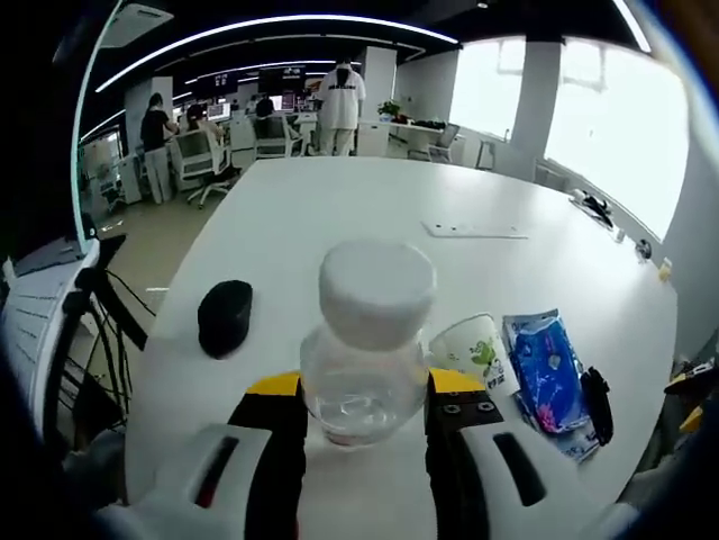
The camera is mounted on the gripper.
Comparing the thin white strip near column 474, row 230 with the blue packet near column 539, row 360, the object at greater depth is the thin white strip.
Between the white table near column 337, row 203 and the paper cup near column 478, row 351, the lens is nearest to the paper cup.
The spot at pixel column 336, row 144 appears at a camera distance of 2471 mm.
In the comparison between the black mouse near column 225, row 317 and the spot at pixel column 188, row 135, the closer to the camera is the black mouse near column 225, row 317.
